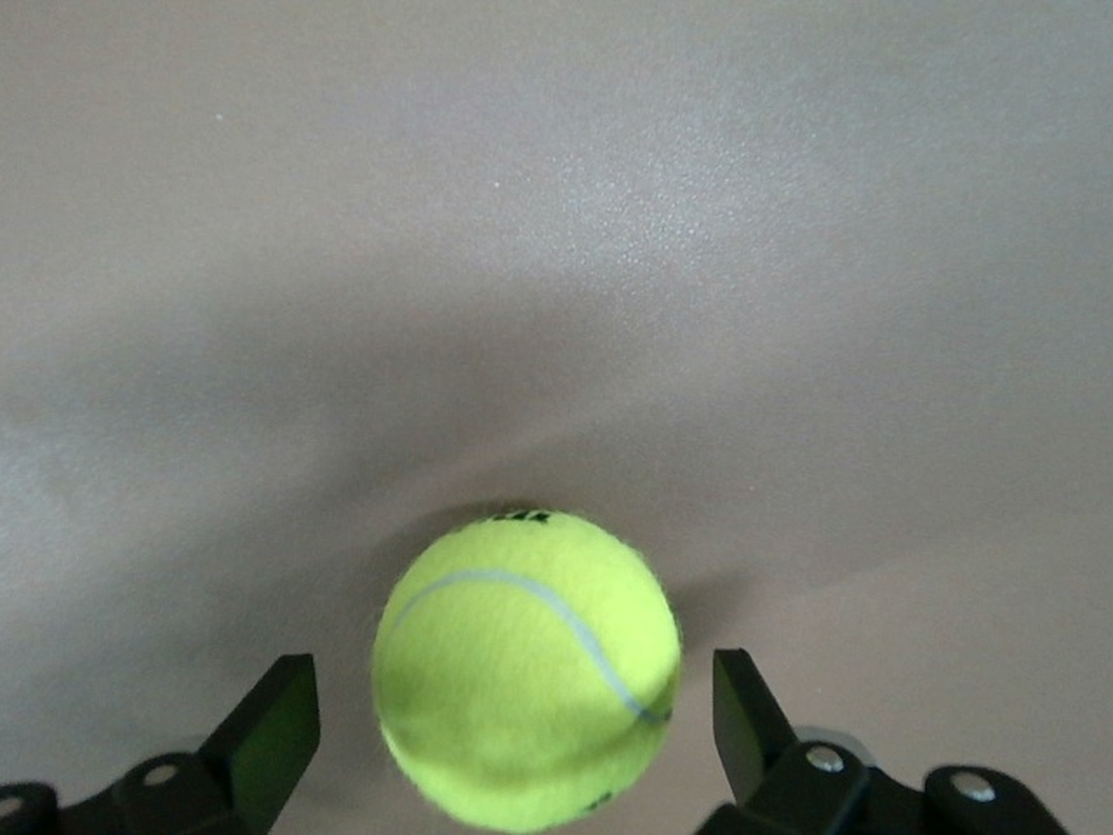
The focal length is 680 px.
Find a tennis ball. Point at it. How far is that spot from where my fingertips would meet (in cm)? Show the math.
Where the fingertips would meet: pixel (516, 665), depth ≈ 16.4 cm
Tennis ball: pixel (527, 651), depth ≈ 12.3 cm
Forward = object depth - fingertip depth = 12.3 - 16.4 = -4.1 cm
Right of the fingertips ≈ 0.5 cm
Down from the fingertips ≈ -1.8 cm
Total distance = √(forward² + right² + down²) = √((-4.1)² + 0.5² + (-1.8)²) = 4.5 cm
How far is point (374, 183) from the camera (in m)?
0.153
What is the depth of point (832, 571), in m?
0.179
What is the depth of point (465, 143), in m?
0.153
